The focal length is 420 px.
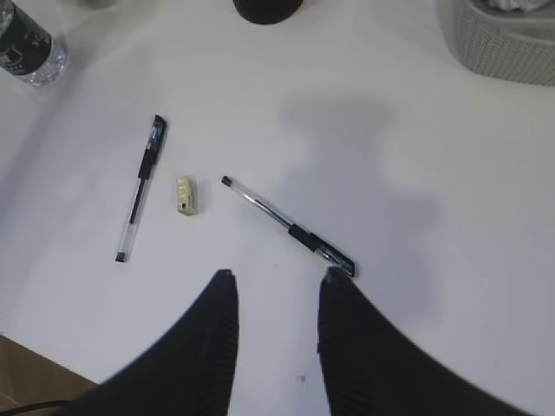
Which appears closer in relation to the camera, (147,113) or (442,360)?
(442,360)

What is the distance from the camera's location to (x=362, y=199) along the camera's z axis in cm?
37.8

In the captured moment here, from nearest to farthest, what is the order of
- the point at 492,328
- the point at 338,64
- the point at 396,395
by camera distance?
the point at 396,395, the point at 492,328, the point at 338,64

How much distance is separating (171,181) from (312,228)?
0.492 feet

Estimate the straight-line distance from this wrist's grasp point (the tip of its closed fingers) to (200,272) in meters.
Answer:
0.283

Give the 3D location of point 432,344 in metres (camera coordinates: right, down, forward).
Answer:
(0.119, 0.119, 0.335)

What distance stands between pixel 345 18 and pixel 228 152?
18.0 centimetres

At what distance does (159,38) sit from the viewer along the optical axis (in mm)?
477

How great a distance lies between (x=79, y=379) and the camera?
39.7 cm

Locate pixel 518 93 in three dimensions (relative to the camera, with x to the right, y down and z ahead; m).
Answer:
(0.209, -0.087, 0.376)

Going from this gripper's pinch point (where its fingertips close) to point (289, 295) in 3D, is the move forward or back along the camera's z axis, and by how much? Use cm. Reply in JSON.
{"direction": "forward", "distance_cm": 24.7}

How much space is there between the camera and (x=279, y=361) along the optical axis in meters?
0.354

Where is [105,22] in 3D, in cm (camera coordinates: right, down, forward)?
(-20.2, -19.7, 50.0)

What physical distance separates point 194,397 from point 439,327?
31.5 centimetres

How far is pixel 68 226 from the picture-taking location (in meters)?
0.433

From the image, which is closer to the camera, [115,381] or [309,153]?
[115,381]

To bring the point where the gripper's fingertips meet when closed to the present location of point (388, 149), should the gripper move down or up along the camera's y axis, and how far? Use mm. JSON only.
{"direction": "up", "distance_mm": 64}

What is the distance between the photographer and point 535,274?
33.4cm

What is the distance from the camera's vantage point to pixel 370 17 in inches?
16.85

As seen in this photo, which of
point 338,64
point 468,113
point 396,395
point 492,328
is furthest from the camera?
point 338,64

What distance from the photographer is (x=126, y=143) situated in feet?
1.465

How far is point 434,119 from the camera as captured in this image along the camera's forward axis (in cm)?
38.6

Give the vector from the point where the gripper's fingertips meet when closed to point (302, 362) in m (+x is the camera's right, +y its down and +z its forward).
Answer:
(0.020, 0.115, 0.229)

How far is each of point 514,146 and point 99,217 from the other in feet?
1.281

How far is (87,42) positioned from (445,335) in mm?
481

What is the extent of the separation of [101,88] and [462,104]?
14.68 inches
